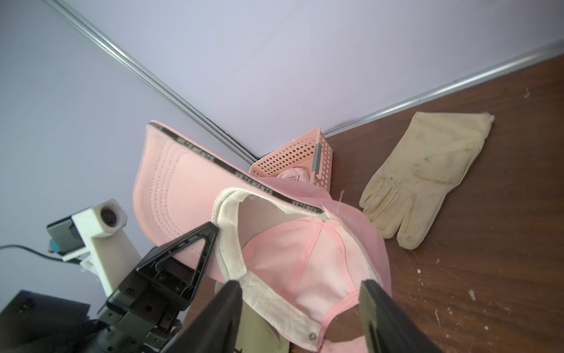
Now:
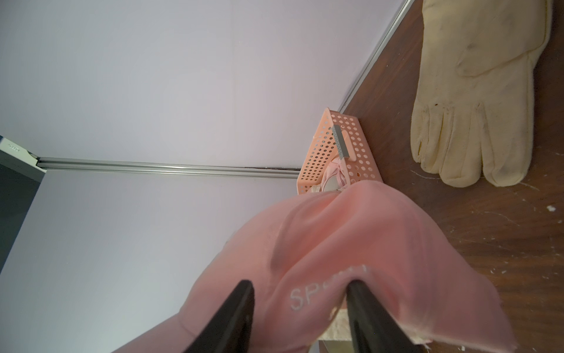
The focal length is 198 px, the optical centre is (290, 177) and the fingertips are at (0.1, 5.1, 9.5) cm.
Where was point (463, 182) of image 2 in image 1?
[382, 234]
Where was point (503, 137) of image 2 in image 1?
[417, 220]
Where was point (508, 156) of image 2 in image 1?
[414, 232]
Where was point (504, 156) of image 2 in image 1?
[412, 231]
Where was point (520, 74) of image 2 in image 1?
[440, 192]
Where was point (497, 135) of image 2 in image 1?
[414, 217]
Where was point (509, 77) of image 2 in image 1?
[435, 190]
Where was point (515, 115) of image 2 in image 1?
[428, 212]
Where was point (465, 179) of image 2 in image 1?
[385, 233]
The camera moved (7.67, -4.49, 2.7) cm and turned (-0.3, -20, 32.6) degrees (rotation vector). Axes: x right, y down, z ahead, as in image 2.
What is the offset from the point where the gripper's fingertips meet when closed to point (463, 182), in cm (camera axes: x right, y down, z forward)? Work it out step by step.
Same point in image 1: (382, 234)
Lens distortion: small, but non-square pixels can throw off triangulation
Estimated depth ≈ 22.8 cm
Right of the camera = (x − centre x) × depth ÷ focal length = (463 − 290) × 22.8 ÷ 198 = 19.9 cm
Down from the camera = (y − centre y) × depth ÷ focal length = (182 − 177) × 22.8 ÷ 198 = 0.6 cm
From the fingertips = (right, down, depth) − fingertips = (19.9, 0.6, 22.8) − (0.1, 5.1, 9.5) = (19.8, -4.5, 13.3) cm
If I closed now, would that point be between the fingertips? no
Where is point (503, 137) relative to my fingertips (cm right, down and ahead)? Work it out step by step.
Same point in image 1: (417, 220)
Lens distortion: small, but non-square pixels can throw off triangulation
Estimated depth ≈ 19.1 cm
Right of the camera ≈ 20.7 cm
Down from the camera ≈ -3.6 cm
From the fingertips = (right, down, depth) − fingertips = (20.7, -3.6, 19.1) − (0.1, 5.1, 9.5) = (20.6, -8.7, 9.6) cm
If I closed now, would that point be between the fingertips? no
